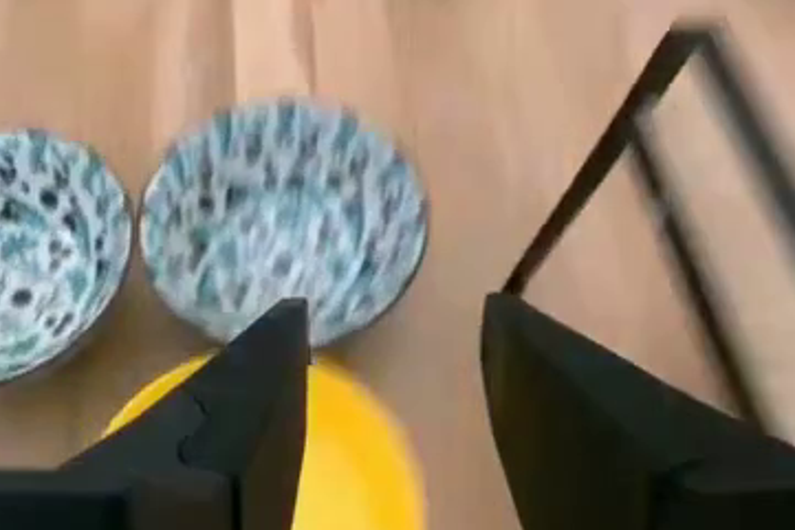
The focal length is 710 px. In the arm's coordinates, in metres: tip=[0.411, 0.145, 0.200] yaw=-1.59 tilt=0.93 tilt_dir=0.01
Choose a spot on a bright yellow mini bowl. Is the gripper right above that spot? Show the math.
Bright yellow mini bowl: at (357, 520)
Where the gripper would land: (364, 516)
Error right in the image ≈ -0.002 m
Error up in the image ≈ -0.001 m
Image right, in the arm's axes = (cos(yaw), sin(yaw)) = (cos(-1.59), sin(-1.59)) = (-0.019, -1.000)
Image up, in the arm's axes = (-sin(yaw), cos(yaw)) = (1.000, -0.019)
Move = error right · image right + error up · image up = -0.002 · (-0.019, -1.000) + (-0.001) · (1.000, -0.019) = (-0.001, 0.002) m
Goal = tip + move = (0.411, 0.145) + (-0.001, 0.002) = (0.410, 0.147) m
Length of the move = √((-0.001)² + 0.002²) = 0.002 m
Lined up (within 0.02 m)? 0.002 < 0.02, so yes
